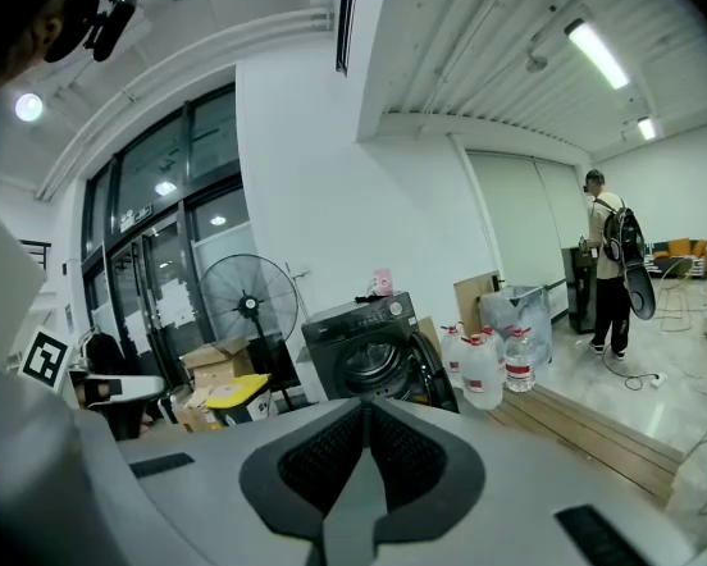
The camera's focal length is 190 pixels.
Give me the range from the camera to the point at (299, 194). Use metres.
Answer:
1.726
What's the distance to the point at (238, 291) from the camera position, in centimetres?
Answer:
158.9
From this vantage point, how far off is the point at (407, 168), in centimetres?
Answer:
185.3
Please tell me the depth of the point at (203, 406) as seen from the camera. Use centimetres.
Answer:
100.5
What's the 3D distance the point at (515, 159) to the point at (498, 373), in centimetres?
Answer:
319.0
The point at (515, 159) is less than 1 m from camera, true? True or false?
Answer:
False.
